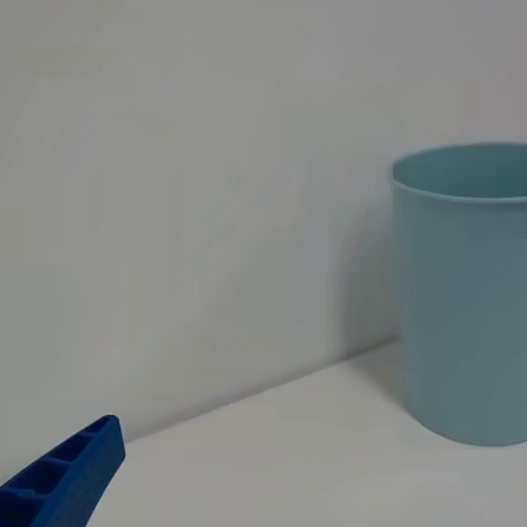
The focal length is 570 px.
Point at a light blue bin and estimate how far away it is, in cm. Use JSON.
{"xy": [491, 265], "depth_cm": 40.7}
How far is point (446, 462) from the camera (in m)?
0.468
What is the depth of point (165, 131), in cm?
45.9
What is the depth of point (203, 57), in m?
0.454
